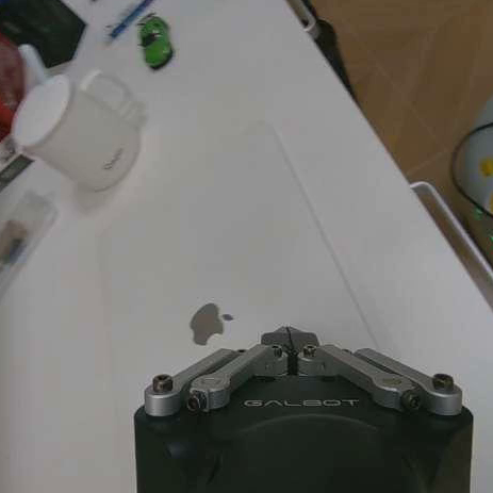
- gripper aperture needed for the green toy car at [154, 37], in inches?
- 1.5 inches.
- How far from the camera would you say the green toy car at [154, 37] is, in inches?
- 20.0 inches.
